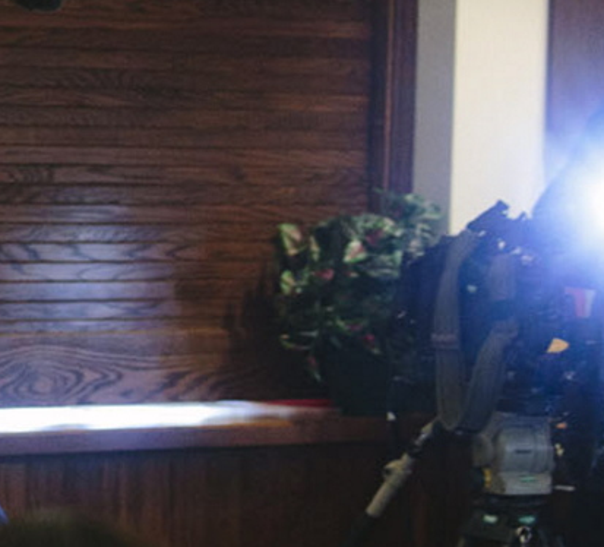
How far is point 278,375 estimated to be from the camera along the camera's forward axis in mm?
8872

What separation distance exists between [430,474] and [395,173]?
0.86 m

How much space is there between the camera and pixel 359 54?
907 cm

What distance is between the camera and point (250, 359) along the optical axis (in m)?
8.83

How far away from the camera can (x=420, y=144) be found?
29.5 ft

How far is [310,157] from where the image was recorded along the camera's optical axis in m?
8.99

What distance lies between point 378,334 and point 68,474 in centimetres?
78

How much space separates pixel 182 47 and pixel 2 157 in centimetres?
55

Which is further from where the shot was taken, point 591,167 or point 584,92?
point 584,92

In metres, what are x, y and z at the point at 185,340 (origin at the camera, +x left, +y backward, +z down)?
(0.26, -8.71, 0.15)

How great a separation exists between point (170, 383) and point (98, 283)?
293 mm

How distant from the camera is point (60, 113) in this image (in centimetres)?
846

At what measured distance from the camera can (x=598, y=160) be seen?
7578 mm

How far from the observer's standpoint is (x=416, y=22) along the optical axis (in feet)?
29.5

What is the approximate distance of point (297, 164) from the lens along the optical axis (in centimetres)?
895

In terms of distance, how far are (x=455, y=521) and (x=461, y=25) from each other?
1.10 meters

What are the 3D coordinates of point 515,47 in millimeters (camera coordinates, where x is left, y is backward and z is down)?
(-475, -8899, -503)

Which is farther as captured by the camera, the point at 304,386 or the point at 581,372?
the point at 304,386

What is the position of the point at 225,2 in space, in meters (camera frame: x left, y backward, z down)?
(0.17, -8.77, -0.60)

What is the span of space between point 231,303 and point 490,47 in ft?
2.65
